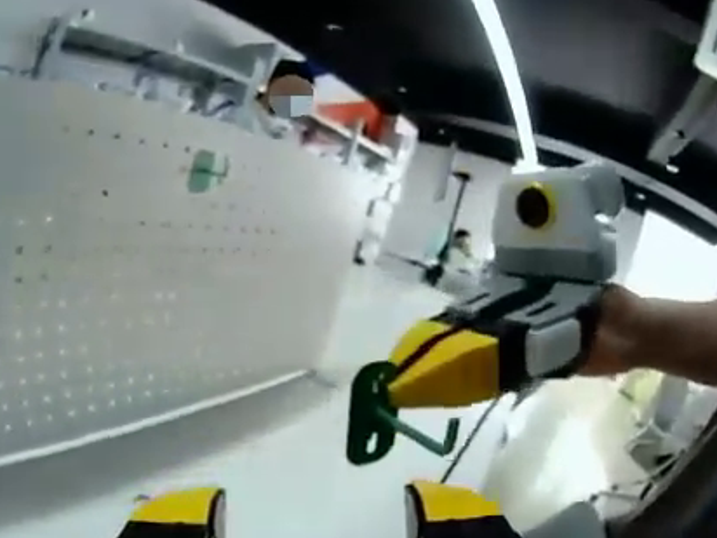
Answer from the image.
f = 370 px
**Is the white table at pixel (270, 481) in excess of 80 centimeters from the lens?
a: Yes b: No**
b

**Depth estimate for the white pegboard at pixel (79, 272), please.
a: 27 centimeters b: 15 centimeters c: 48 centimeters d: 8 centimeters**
a

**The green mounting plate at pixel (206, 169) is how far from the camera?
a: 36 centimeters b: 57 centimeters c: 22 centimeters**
a

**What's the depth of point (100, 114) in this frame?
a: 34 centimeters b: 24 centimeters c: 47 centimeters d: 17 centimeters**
b

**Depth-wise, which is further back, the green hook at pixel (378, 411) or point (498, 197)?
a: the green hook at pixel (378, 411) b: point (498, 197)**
b

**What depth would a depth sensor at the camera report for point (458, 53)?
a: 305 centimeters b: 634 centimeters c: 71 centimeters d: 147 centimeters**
a

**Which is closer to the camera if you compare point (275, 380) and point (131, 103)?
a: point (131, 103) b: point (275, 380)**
a

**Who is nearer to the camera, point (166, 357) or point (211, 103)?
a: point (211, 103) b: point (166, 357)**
b

